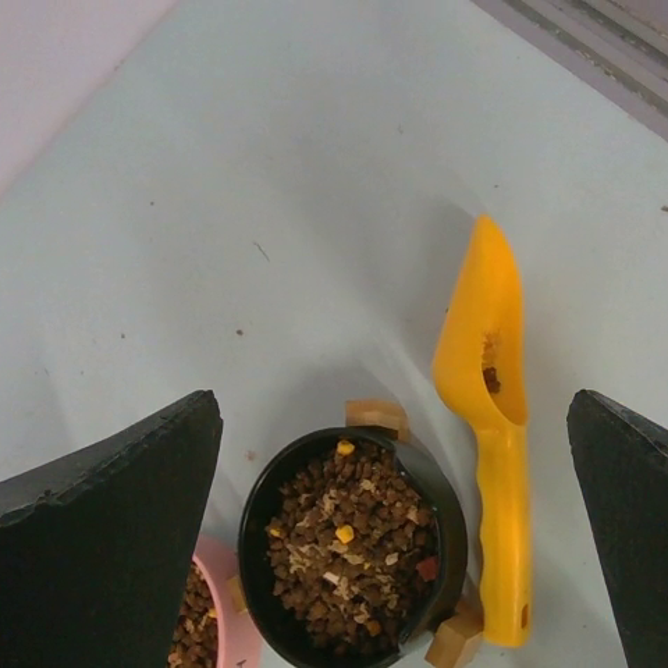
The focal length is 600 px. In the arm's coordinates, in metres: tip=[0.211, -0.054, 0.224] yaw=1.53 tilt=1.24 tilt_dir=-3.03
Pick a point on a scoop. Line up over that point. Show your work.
Scoop: pixel (479, 379)
Spot straight below the gripper: (557, 476)
Offset right in the picture ≈ -0.026 m
Offset up in the picture ≈ 0.046 m
Picture right, in the arm's axes = (cos(yaw), sin(yaw)) = (cos(1.53), sin(1.53)) = (0.041, 0.999)
Picture up, in the arm's axes = (-sin(yaw), cos(yaw)) = (-0.999, 0.041)
Move = offset right · picture right + offset up · picture up = -0.026 · (0.041, 0.999) + 0.046 · (-0.999, 0.041) = (-0.047, -0.024) m
New position = tip + move = (0.211, -0.054) + (-0.047, -0.024) = (0.164, -0.078) m
Length of the move = √((-0.047)² + (-0.024)²) = 0.053 m
Already lined up (within 0.02 m)? 0.053 ≥ 0.02, so no
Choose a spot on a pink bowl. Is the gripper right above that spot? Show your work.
Pink bowl: pixel (216, 562)
Spot straight below the gripper: (557, 476)
Offset right in the picture ≈ -0.197 m
Offset up in the picture ≈ -0.046 m
Picture right, in the arm's axes = (cos(yaw), sin(yaw)) = (cos(1.53), sin(1.53)) = (0.041, 0.999)
Picture up, in the arm's axes = (-sin(yaw), cos(yaw)) = (-0.999, 0.041)
Move = offset right · picture right + offset up · picture up = -0.197 · (0.041, 0.999) + (-0.046) · (-0.999, 0.041) = (0.038, -0.199) m
New position = tip + move = (0.211, -0.054) + (0.038, -0.199) = (0.249, -0.253) m
Length of the move = √(0.038² + (-0.199)²) = 0.203 m
Lined up (within 0.02 m)? 0.203 ≥ 0.02, so no
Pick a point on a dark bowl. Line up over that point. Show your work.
Dark bowl: pixel (285, 633)
Spot straight below the gripper: (557, 476)
Offset right in the picture ≈ -0.148 m
Offset up in the picture ≈ -0.083 m
Picture right, in the arm's axes = (cos(yaw), sin(yaw)) = (cos(1.53), sin(1.53)) = (0.041, 0.999)
Picture up, in the arm's axes = (-sin(yaw), cos(yaw)) = (-0.999, 0.041)
Move = offset right · picture right + offset up · picture up = -0.148 · (0.041, 0.999) + (-0.083) · (-0.999, 0.041) = (0.077, -0.151) m
New position = tip + move = (0.211, -0.054) + (0.077, -0.151) = (0.288, -0.205) m
Length of the move = √(0.077² + (-0.151)²) = 0.169 m
Already lined up (within 0.02 m)? 0.169 ≥ 0.02, so no
